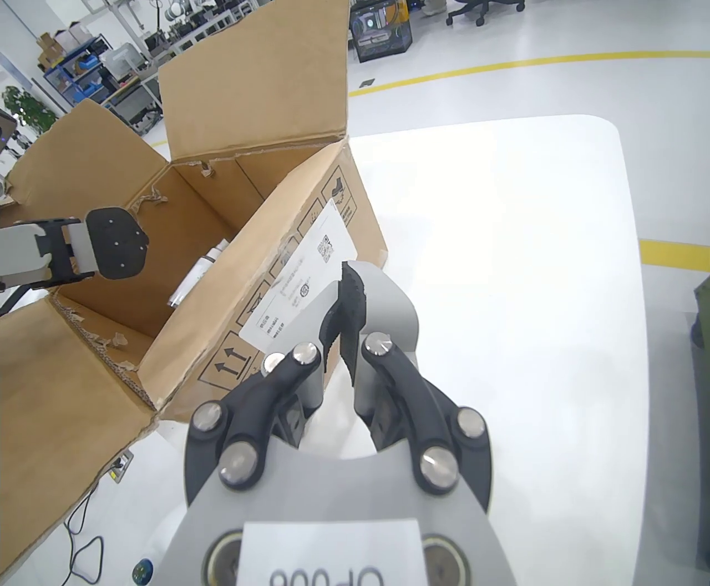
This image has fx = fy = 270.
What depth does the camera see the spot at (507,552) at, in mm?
163
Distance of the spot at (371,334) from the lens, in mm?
83
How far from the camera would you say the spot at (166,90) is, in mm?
323
